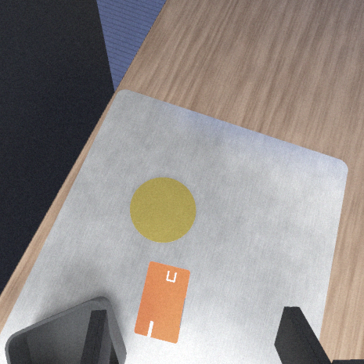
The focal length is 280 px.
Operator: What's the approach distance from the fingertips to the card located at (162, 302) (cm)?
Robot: 18 centimeters
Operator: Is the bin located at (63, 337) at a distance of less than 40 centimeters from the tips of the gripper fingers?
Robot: yes
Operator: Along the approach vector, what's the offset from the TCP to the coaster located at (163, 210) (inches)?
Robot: 10 inches
